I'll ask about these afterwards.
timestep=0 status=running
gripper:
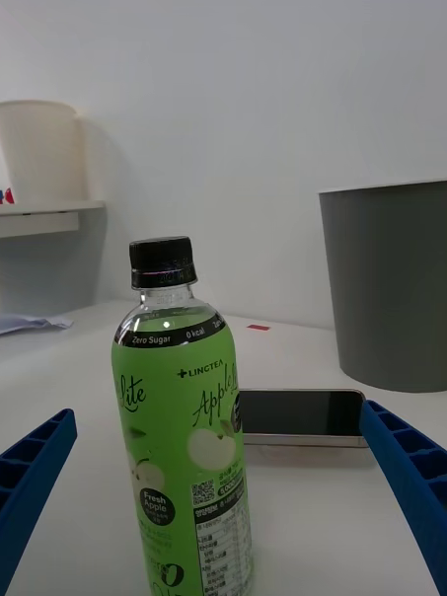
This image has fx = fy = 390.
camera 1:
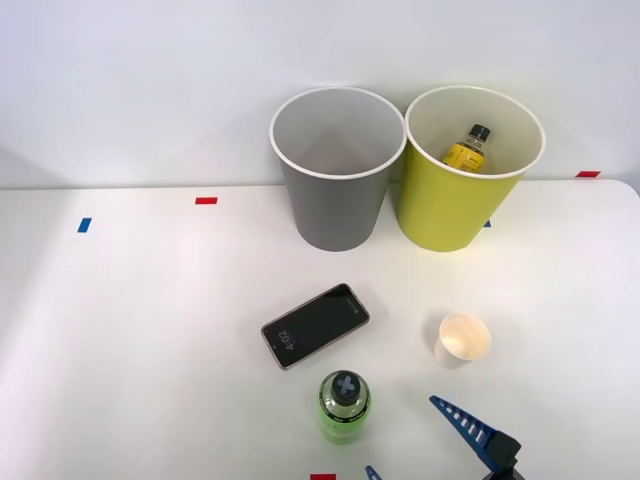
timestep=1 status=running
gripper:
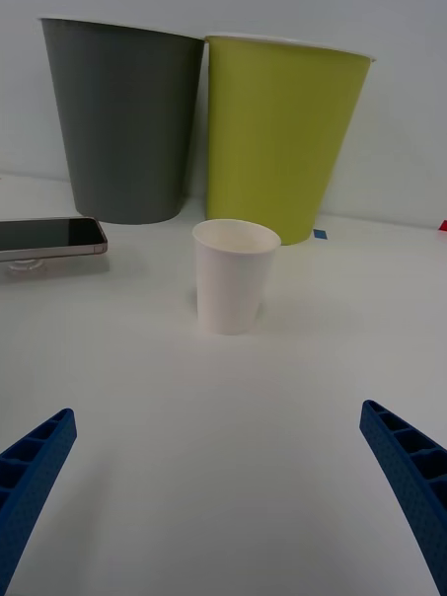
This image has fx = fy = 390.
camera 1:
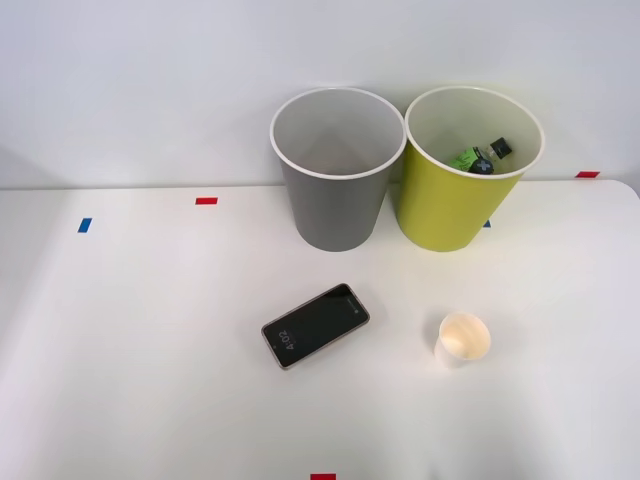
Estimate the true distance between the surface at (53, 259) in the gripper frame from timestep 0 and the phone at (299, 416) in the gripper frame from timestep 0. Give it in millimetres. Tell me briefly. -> Around 1051 mm, point to point.
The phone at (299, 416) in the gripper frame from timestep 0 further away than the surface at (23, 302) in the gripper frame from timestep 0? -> No.
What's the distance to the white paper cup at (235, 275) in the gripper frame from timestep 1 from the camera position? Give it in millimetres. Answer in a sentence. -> It's about 296 mm away.
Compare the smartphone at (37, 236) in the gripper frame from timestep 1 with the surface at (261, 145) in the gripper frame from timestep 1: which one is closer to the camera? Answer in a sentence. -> The smartphone at (37, 236) in the gripper frame from timestep 1 is closer.
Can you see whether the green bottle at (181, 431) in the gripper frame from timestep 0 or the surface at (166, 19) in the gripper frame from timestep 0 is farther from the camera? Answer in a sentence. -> That would be the surface at (166, 19) in the gripper frame from timestep 0.
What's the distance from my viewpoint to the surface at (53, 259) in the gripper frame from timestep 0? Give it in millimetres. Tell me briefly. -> Looks like 1178 mm.
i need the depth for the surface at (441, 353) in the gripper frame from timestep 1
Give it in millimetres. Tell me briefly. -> Maybe 348 mm.
